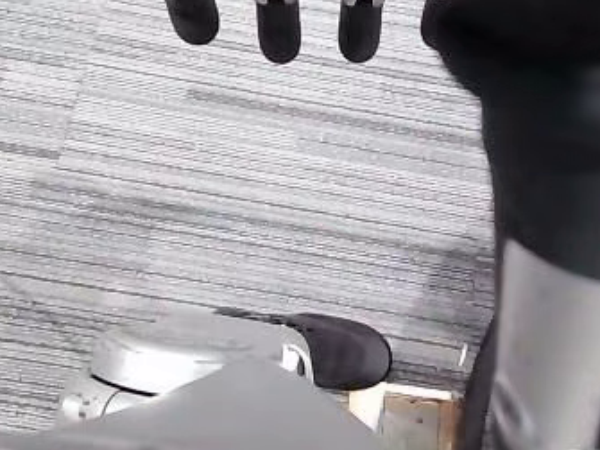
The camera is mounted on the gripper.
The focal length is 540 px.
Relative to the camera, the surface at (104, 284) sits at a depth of 0.571 m.
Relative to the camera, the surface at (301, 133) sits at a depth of 0.592 m.
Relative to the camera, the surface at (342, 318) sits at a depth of 0.549 m.
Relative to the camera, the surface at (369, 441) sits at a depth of 0.201 m.
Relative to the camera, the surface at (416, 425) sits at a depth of 0.523 m.
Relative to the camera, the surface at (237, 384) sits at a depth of 0.226 m.
